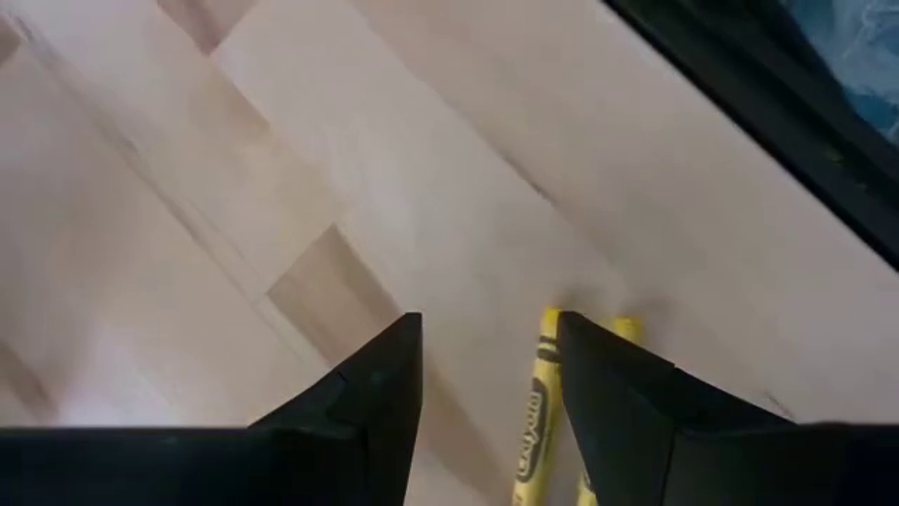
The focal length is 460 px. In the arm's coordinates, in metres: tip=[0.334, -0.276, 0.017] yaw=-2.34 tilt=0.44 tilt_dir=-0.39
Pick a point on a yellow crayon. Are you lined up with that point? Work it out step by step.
Yellow crayon: at (535, 420)
Spot straight below the gripper: (501, 326)
Gap right in the picture ≈ 0.009 m
Gap up in the picture ≈ -0.026 m
Picture right, in the arm's axes = (cos(yaw), sin(yaw)) = (cos(-2.34), sin(-2.34)) = (-0.696, -0.718)
Picture up, in the arm's axes = (-sin(yaw), cos(yaw)) = (0.718, -0.696)
Move = gap right * picture right + gap up * picture up = 0.009 * (-0.696, -0.718) + (-0.026) * (0.718, -0.696) = (-0.025, 0.012) m
Target = tip + move = (0.334, -0.276) + (-0.025, 0.012) = (0.309, -0.264) m
Distance to move = sqrt((-0.025)^2 + 0.012^2) = 0.028 m
Lined up (within 0.02 m)? 0.028 >= 0.02, so no
